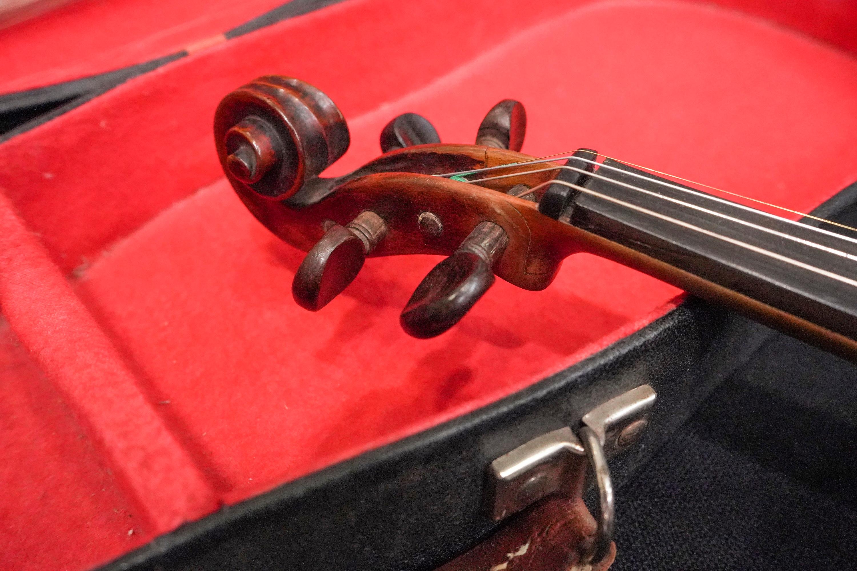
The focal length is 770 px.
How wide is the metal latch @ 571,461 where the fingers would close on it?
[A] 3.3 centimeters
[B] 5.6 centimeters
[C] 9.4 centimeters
A
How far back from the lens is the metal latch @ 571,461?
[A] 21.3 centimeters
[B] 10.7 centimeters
A
